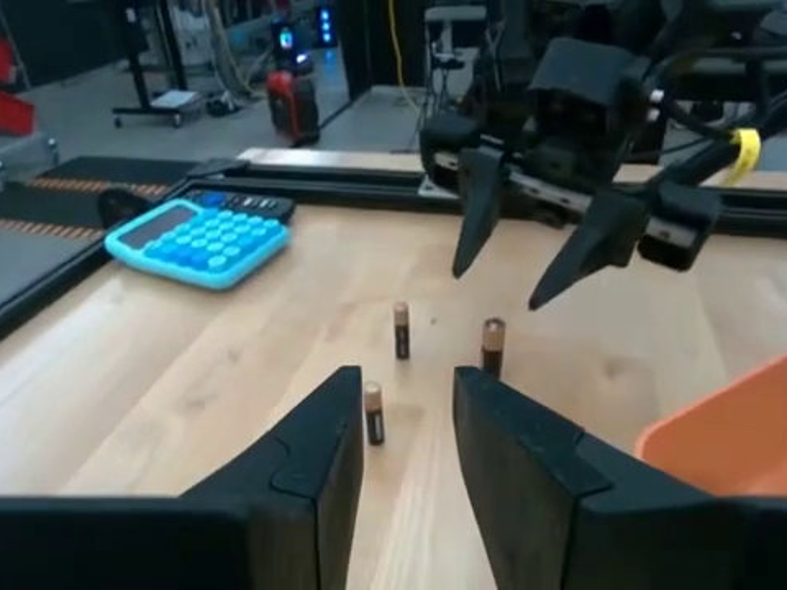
**If I flick the blue calculator sideways toward whichever left-or-right border of the image is farthest, does it go left or right?**
Right

**Poking the blue calculator so it moves toward the image's vertical centre line: left or right side?**
Left

**A time-of-flight sensor at the camera times light round trips. Which gives the shorter round trip: the blue calculator or the small dark-and-silver cylindrical battery at x=495, y=325?**
The small dark-and-silver cylindrical battery

**If the left side of the image is trimmed away right up to the gripper, is the small dark-and-silver cylindrical battery at x=495, y=325 removed?**
No

**For which would a laser rangefinder at the camera measure a longer light flight time: the small dark-and-silver cylindrical battery at x=495, y=325 or the blue calculator?**
The blue calculator

